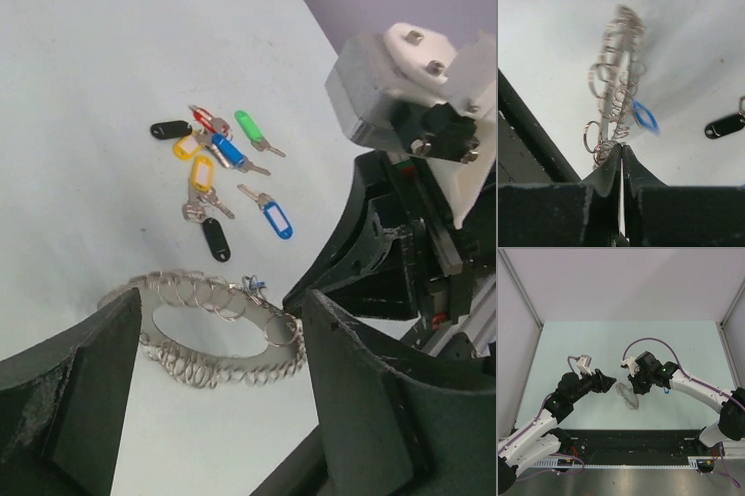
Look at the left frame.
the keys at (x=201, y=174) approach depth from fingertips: 26.1 cm
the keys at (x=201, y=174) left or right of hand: left
